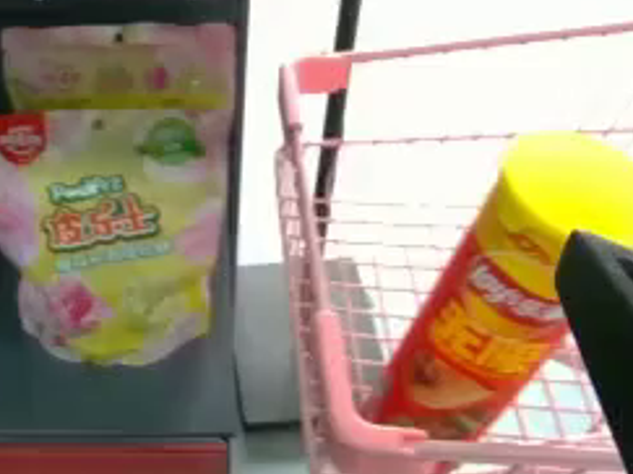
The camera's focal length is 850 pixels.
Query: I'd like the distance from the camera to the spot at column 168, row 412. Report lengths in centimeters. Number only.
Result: 62.2
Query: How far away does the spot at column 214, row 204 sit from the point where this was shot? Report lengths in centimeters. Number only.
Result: 58.0
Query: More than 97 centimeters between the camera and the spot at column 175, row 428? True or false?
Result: False
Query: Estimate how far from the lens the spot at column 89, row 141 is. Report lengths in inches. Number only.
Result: 22.0
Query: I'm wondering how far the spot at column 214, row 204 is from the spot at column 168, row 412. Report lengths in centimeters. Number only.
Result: 16.3
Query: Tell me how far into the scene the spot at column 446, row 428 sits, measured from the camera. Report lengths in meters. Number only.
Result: 0.467
